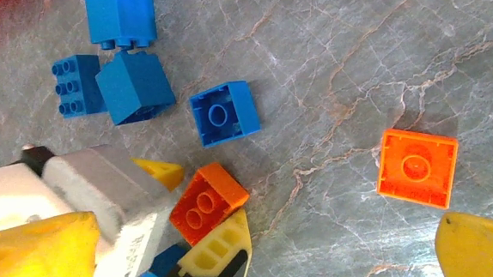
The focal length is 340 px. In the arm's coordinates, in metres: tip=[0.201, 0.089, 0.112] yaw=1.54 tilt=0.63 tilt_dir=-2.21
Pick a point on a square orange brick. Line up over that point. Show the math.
Square orange brick: pixel (416, 167)
Where the gripper would land: (363, 150)
Error right in the image ≈ 0.027 m
Error up in the image ≈ -0.003 m
Image right, in the arm's axes = (cos(yaw), sin(yaw)) = (cos(1.54), sin(1.54)) = (0.031, 1.000)
Image up, in the arm's axes = (-sin(yaw), cos(yaw)) = (-1.000, 0.031)
Move = error right × image right + error up × image up = 0.027 × (0.031, 1.000) + (-0.003) × (-1.000, 0.031) = (0.004, 0.027) m
Target = tip + move = (0.201, 0.089) + (0.004, 0.027) = (0.205, 0.116) m
Length of the move = √(0.004² + 0.027²) = 0.027 m
Already lined up (within 0.02 m)? 0.027 ≥ 0.02, so no
